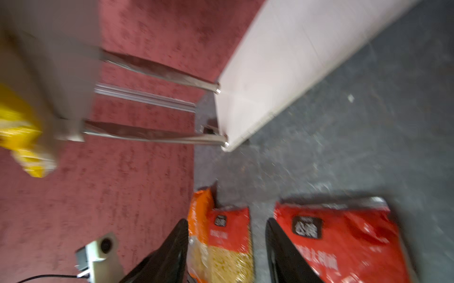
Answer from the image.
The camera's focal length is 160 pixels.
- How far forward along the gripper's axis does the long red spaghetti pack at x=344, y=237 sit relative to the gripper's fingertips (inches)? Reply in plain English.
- The fingertips would come level with the long red spaghetti pack at x=344, y=237 after a forward move of 2.0 in.
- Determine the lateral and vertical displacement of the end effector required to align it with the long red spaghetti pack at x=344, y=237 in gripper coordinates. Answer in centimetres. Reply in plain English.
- To line the gripper up with the long red spaghetti pack at x=344, y=237 in its own frame, it should move 13.8 cm right and 8.8 cm down.
